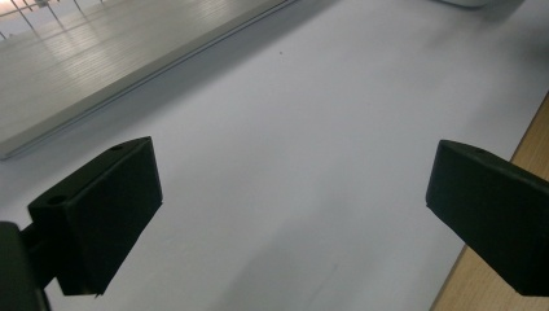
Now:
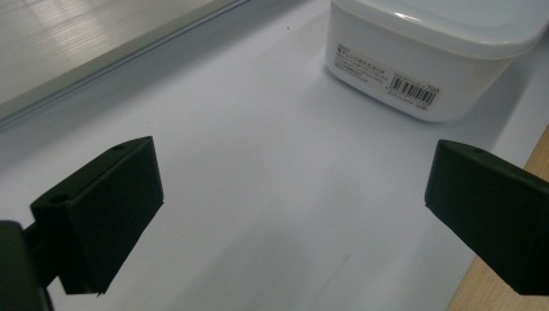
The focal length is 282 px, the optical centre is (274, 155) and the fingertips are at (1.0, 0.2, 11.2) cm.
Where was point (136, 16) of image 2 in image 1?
[142, 46]
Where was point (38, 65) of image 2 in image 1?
[51, 97]
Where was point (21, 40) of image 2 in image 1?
[36, 74]
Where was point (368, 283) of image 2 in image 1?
[357, 288]
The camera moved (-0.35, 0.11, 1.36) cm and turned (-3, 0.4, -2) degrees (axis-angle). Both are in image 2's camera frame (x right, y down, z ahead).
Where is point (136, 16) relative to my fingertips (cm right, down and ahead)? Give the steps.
Match in image 1: (142, 46)
Lens distortion: small
Without the rotation = (142, 46) rotated by (3, -0.4, 2) degrees = (141, 24)
Parallax in y = 24 - 16 = 8 px, too small to triangulate
Depth by eye ≈ 23.6 cm
Right of the camera ≈ -11.7 cm
Down from the camera ≈ -11.8 cm
Offset = (right, down, depth) - fingertips = (-11.7, -11.8, 23.6) - (1.0, 0.2, 11.2) = (-12.7, -12.0, 12.4) cm
Between the fingers? no
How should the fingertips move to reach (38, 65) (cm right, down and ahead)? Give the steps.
Match in image 1: (51, 97)
Lens distortion: small
Without the rotation = (51, 97) rotated by (3, -0.4, 2) degrees = (47, 73)
Parallax in x = 47 - 38 = 9 px, too small to triangulate
Depth by eye ≈ 20.0 cm
Right of the camera ≈ -17.0 cm
Down from the camera ≈ -6.5 cm
Offset = (right, down, depth) - fingertips = (-17.0, -6.5, 20.0) - (1.0, 0.2, 11.2) = (-18.0, -6.7, 8.8) cm
Between the fingers? no
